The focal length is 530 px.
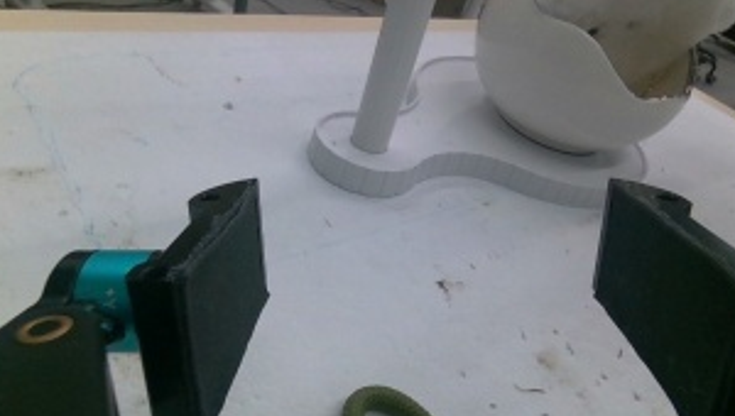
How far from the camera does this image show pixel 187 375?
0.076 metres

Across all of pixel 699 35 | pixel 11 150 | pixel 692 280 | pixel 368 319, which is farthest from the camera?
pixel 699 35

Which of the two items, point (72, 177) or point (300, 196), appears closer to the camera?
point (72, 177)

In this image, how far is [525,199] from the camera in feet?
0.989

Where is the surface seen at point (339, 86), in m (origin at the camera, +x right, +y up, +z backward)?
(-0.018, 0.080, -0.351)

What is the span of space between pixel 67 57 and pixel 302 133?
0.432 ft

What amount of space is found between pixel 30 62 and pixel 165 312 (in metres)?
0.262

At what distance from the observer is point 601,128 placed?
29.4cm

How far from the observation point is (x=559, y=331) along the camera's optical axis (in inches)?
8.78

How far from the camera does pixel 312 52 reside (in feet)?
1.253

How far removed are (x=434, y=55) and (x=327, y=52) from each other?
12.1 cm

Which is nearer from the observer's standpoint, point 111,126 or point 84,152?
point 84,152

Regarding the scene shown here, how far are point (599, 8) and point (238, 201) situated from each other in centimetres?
24.5

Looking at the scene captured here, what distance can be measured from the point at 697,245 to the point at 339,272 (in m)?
0.152

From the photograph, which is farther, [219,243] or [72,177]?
[72,177]

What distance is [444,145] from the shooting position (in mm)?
296

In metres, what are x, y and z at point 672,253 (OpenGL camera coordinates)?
(0.048, -0.007, -0.082)

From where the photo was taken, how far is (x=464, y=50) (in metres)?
0.497

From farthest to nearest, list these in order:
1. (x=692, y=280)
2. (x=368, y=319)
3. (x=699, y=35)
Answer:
(x=699, y=35), (x=368, y=319), (x=692, y=280)

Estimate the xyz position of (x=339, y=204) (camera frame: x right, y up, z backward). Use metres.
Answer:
(-0.013, 0.002, -0.251)

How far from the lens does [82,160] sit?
22.7cm

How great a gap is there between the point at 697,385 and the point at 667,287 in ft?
0.050

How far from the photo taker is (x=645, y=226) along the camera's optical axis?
9.0cm
